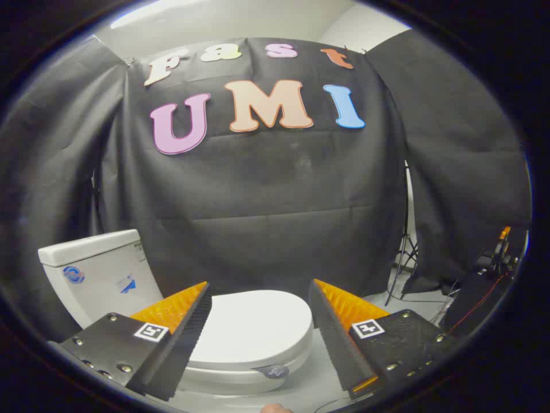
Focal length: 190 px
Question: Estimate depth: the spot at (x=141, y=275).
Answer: roughly 409 mm

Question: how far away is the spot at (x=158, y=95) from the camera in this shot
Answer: roughly 685 mm

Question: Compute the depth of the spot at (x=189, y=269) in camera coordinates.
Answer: roughly 702 mm

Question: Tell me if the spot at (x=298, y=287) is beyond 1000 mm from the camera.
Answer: no

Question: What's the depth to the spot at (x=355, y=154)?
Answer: roughly 723 mm

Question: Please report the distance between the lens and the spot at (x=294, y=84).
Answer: roughly 709 mm

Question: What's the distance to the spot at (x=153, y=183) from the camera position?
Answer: roughly 696 mm

